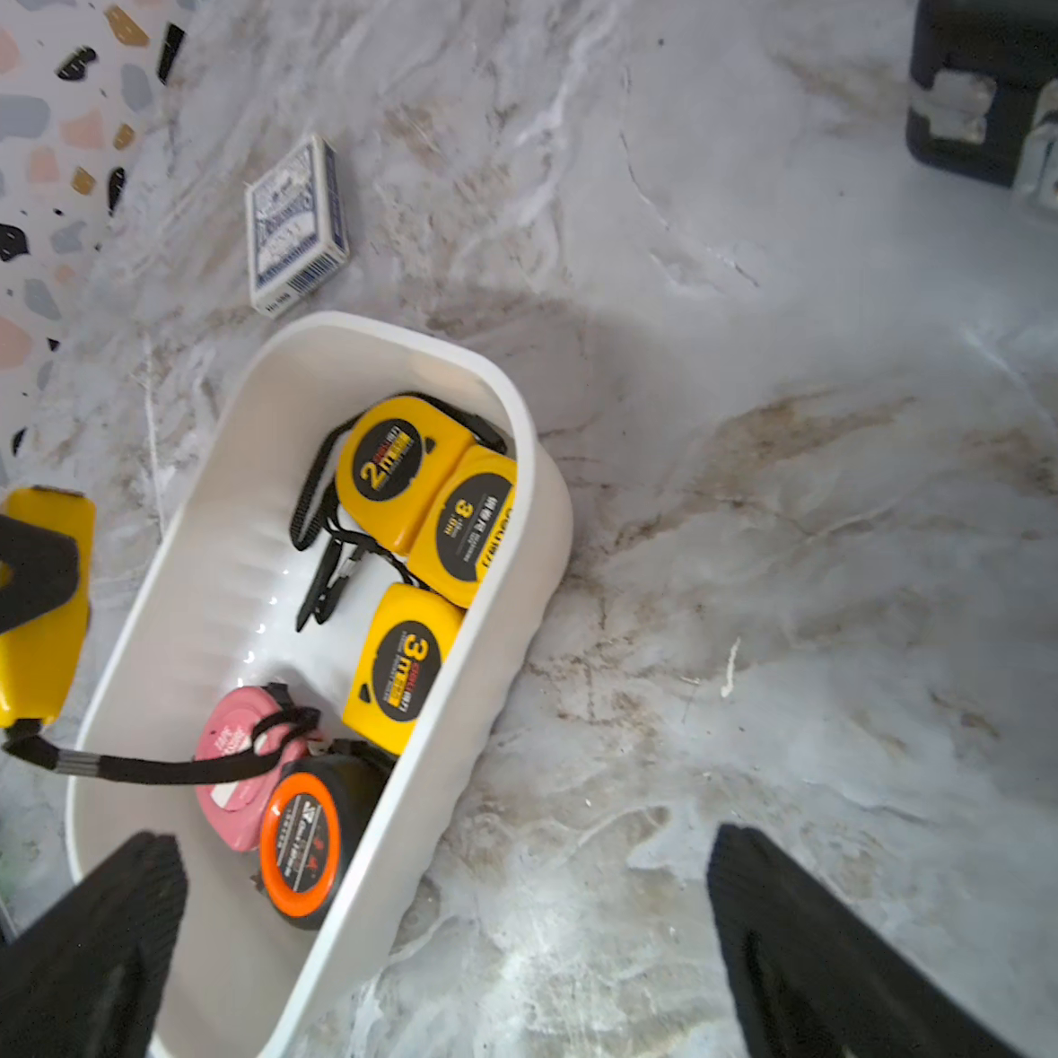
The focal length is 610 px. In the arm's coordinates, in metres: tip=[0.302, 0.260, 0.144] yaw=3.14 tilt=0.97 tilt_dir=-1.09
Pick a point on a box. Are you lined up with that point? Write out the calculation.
Box: at (296, 233)
Where the gripper would land if it went straight down: (672, 812)
Error right in the image ≈ -0.174 m
Error up in the image ≈ 0.285 m
Image right, in the arm's axes = (cos(yaw), sin(yaw)) = (cos(3.14), sin(3.14)) = (-1.000, 0.002)
Image up, in the arm's axes = (-sin(yaw), cos(yaw)) = (-0.002, -1.000)
Move = error right · image right + error up · image up = -0.174 · (-1.000, 0.002) + 0.285 · (-0.002, -1.000) = (0.173, -0.285) m
Target = tip + move = (0.302, 0.260) + (0.173, -0.285) = (0.475, -0.025) m
Length of the move = √(0.173² + (-0.285)²) = 0.333 m
Lined up (within 0.02 m)? 0.333 ≥ 0.02, so no
